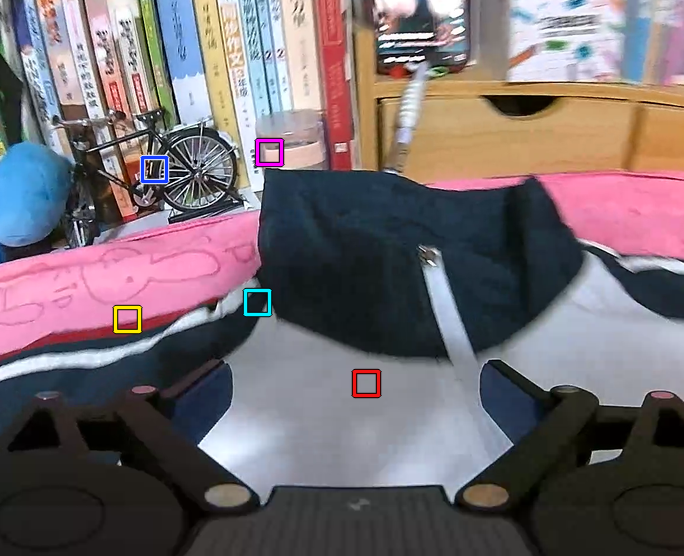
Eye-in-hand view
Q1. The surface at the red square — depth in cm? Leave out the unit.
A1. 20.3

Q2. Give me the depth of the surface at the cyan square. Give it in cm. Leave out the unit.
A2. 23.4

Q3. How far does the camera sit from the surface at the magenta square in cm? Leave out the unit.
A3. 29.9

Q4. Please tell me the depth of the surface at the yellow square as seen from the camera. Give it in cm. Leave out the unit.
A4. 24.9

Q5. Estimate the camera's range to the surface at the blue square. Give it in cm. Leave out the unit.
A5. 31.4

